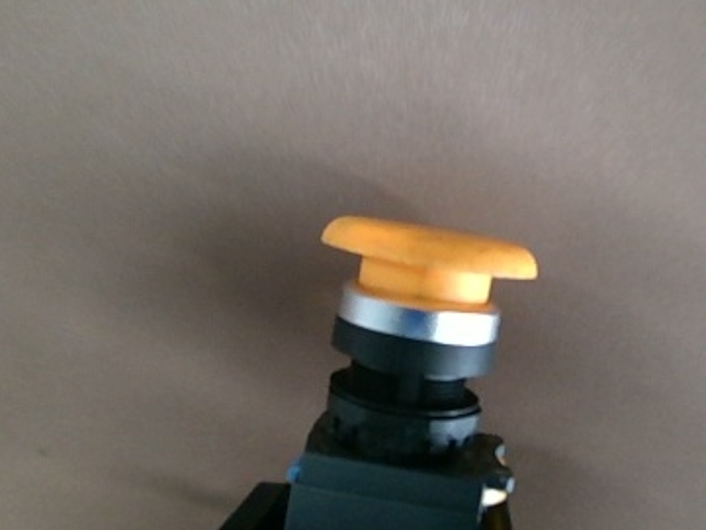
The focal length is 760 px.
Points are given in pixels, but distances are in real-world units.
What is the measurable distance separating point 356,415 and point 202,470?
0.06 m

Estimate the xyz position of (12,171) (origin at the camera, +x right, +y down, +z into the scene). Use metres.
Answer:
(-0.071, -0.020, 0.165)

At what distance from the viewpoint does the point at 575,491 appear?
0.17m

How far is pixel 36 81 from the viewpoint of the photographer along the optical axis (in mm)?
161

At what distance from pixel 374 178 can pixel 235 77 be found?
0.116ft

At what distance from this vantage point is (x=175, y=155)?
0.531ft

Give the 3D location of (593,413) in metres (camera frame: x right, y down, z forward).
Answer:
(0.054, 0.033, 0.165)

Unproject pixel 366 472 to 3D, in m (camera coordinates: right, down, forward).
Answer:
(0.003, 0.035, 0.128)

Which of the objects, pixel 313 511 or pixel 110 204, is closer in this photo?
pixel 313 511

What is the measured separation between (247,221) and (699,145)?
0.10 metres

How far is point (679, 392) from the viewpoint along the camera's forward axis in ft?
0.54

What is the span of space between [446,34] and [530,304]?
60 mm

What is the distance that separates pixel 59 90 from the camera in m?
0.16

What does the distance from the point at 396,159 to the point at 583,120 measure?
0.04 meters

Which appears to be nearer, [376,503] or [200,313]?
[376,503]

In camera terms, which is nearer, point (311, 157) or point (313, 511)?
point (313, 511)

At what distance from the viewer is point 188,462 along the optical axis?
0.17m

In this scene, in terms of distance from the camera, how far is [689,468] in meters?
0.17

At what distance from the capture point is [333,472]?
12.9cm

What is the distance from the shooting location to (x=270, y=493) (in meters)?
0.15

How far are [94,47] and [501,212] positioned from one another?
9.0 cm
